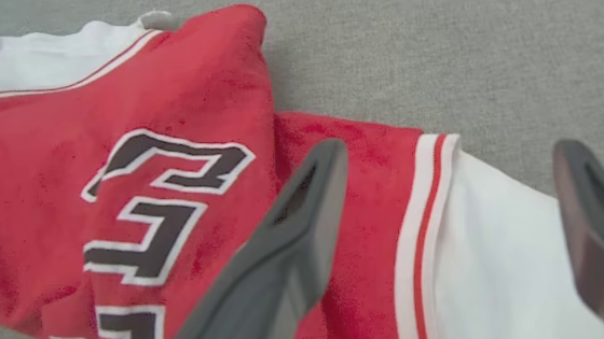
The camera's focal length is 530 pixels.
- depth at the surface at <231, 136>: 206 millimetres
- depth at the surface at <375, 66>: 257 millimetres
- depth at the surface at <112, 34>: 320 millimetres
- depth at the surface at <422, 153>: 196 millimetres
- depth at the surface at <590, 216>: 77 millimetres
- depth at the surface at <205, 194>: 185 millimetres
